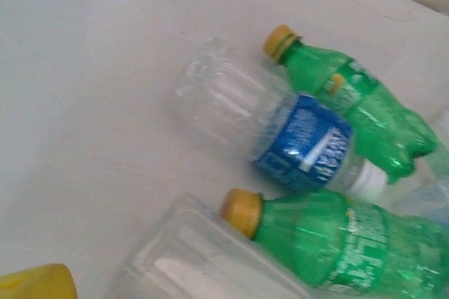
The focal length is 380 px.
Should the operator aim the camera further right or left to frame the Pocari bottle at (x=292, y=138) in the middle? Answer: right
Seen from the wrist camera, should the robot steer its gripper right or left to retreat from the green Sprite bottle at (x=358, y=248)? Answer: left
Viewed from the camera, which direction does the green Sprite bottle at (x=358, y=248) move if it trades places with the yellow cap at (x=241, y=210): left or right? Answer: left
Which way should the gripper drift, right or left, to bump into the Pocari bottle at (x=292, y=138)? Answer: right
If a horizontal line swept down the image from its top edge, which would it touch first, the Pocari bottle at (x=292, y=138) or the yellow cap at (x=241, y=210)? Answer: the Pocari bottle
